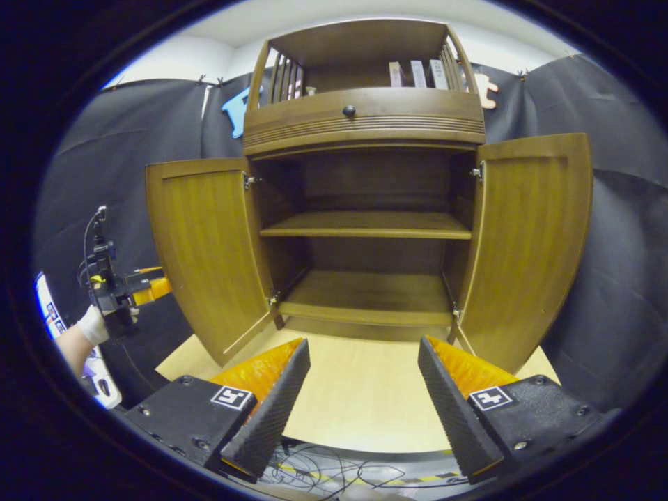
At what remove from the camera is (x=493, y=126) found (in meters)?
0.658

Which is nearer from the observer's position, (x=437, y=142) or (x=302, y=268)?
(x=437, y=142)

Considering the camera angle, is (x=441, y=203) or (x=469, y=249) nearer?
(x=469, y=249)

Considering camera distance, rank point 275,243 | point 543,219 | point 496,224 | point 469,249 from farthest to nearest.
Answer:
point 275,243
point 469,249
point 496,224
point 543,219

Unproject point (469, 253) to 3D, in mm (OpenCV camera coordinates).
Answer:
(270, 7, 389)

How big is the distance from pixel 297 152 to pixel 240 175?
0.139 meters

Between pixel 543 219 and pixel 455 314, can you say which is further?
pixel 455 314

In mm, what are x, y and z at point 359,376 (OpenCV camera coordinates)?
(47, 314, 416)

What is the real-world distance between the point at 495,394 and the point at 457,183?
1.786 ft

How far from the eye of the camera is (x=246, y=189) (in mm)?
454

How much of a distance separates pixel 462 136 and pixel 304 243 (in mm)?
602

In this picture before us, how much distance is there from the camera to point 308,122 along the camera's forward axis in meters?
0.367

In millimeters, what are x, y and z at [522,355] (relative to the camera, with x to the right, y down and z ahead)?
(240, 157, 181)

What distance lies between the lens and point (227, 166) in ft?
1.284

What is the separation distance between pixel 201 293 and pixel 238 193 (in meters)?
0.243

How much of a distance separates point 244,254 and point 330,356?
34.1cm

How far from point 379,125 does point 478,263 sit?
34.1cm

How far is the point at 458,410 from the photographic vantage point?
5.6 cm

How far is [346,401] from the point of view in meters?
0.350

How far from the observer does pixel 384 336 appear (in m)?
0.544

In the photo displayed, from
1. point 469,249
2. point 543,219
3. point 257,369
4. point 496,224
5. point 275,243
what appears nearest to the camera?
point 257,369

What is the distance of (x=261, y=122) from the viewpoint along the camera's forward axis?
38.9 centimetres

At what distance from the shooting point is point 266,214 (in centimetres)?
53.6
